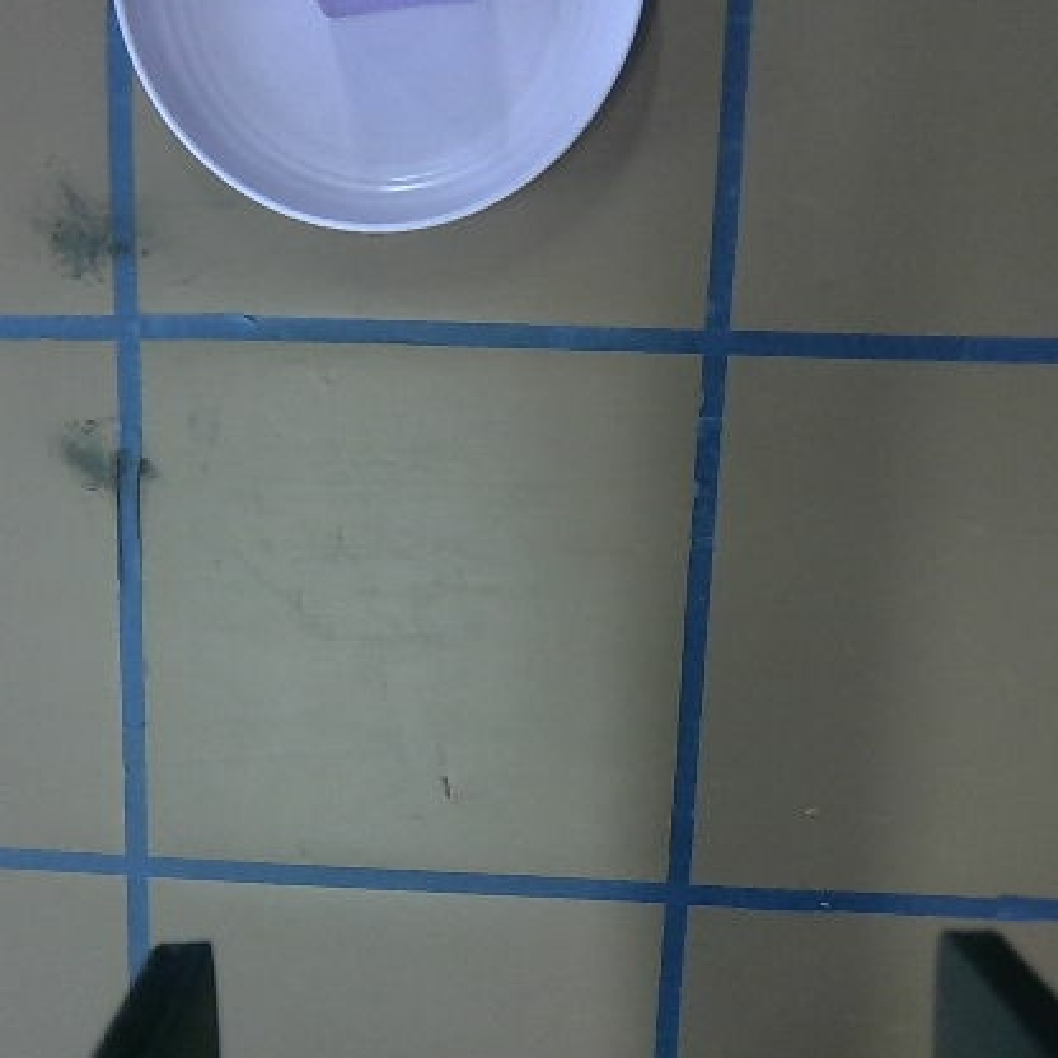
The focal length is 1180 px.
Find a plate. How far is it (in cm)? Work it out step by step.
Pixel: (398, 118)
Edge pixels: (141, 80), (614, 80)
Apparent size = 614 - 141 = 473 px
Physical size ≈ 17.7 cm
Distance = focal length · physical size / apparent size = 1180 · 17.7 / 473 = 44.2 cm
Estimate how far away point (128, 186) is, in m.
0.476
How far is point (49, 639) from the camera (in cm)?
51.2
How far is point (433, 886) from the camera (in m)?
0.523
